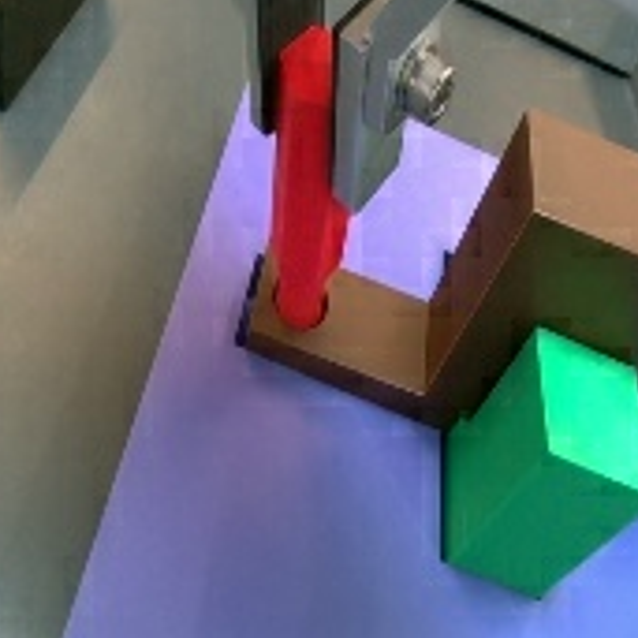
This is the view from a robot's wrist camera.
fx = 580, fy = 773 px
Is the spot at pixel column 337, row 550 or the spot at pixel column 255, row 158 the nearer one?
the spot at pixel column 337, row 550
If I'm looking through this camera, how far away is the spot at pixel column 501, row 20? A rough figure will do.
around 49 cm
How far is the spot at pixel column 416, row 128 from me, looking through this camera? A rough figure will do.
around 29 cm
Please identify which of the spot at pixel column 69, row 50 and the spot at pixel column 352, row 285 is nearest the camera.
the spot at pixel column 352, row 285
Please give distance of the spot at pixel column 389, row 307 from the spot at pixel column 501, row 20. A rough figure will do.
around 36 cm
